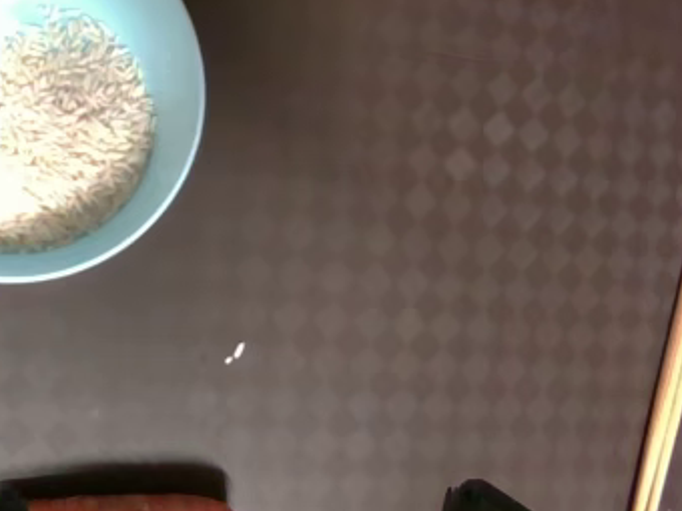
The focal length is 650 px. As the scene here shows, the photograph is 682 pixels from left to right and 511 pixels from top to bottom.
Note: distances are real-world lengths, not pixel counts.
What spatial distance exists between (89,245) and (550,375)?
0.711 feet

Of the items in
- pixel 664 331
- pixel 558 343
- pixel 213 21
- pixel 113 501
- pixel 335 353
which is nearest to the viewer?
pixel 113 501

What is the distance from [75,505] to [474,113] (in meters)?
0.229

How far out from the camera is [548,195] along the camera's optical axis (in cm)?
31.4

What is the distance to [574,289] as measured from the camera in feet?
1.053

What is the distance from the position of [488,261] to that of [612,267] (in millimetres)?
66

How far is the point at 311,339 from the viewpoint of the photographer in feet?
0.891

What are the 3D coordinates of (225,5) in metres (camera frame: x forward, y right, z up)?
(0.256, -0.046, 0.098)

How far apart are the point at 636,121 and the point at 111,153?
0.243 metres

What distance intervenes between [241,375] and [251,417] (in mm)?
18

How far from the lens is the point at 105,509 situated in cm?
22.3

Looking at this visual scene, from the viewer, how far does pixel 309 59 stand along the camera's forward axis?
270mm

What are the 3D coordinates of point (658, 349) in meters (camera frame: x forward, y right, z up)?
(0.340, 0.150, -0.046)

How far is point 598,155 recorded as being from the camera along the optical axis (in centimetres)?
32.4

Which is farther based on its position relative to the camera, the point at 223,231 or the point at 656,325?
the point at 656,325

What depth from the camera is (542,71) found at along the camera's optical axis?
0.312m

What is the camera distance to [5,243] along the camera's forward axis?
0.205m

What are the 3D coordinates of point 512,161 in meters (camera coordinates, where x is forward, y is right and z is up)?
(0.307, 0.074, 0.041)

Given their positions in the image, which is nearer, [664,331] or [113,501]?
[113,501]

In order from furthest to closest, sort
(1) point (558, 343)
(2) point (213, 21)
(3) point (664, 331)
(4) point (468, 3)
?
(3) point (664, 331) > (1) point (558, 343) > (4) point (468, 3) > (2) point (213, 21)

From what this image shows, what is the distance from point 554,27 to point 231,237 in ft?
0.575

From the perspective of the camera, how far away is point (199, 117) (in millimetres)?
205
